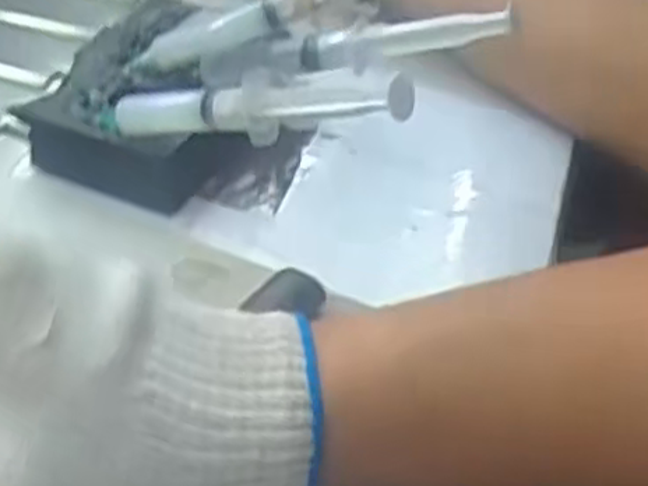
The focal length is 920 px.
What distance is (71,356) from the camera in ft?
0.791

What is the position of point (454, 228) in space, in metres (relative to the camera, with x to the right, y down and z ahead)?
(0.060, -0.007, 0.425)

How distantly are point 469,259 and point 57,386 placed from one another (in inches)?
8.81

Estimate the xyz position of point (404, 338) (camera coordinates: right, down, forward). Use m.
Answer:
(0.023, 0.028, 0.267)

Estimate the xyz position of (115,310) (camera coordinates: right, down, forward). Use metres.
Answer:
(-0.058, 0.019, 0.254)

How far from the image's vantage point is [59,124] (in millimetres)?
410

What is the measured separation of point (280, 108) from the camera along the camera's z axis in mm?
348

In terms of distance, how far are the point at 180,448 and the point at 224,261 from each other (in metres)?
0.157

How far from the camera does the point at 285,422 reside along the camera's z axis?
0.259 m

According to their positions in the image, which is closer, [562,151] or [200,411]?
[200,411]

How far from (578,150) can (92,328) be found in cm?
31.8

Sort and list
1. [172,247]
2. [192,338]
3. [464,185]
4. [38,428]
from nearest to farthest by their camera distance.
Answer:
[38,428]
[192,338]
[172,247]
[464,185]

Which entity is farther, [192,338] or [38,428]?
[192,338]

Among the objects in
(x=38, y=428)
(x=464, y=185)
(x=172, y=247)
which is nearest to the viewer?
(x=38, y=428)

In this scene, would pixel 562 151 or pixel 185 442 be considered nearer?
pixel 185 442

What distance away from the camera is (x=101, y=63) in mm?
449

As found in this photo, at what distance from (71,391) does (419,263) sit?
0.693ft

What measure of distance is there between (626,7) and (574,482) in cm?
26.3

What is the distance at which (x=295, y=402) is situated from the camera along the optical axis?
0.260 metres

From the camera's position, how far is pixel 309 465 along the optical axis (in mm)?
268

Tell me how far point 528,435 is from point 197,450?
0.102 metres

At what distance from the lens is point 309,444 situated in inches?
10.37

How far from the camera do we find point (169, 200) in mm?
426
